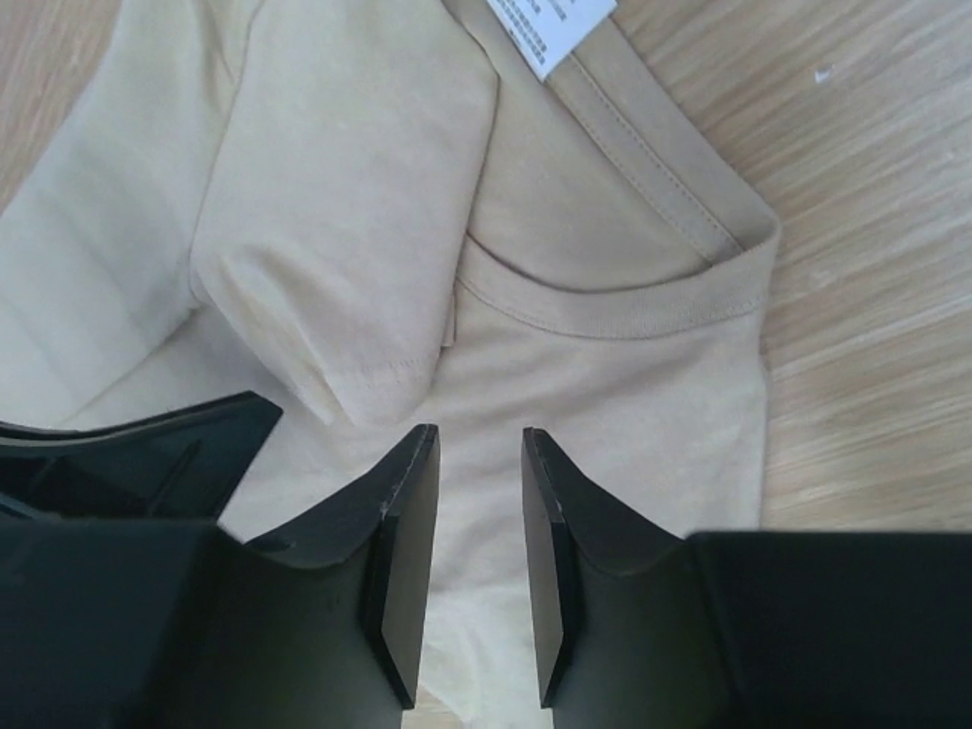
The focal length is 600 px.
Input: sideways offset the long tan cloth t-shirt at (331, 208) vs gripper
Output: 6.2 centimeters left or so.
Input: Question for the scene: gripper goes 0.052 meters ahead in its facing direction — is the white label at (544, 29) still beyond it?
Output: Yes.
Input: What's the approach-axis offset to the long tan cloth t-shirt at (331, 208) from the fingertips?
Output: About 12.3 centimeters.
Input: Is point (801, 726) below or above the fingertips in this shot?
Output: In the shot, point (801, 726) is below the fingertips.
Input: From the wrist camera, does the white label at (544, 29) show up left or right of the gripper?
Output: Right, I think.
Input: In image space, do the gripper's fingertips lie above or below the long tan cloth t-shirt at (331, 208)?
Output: In the photo, the gripper's fingertips are below the long tan cloth t-shirt at (331, 208).
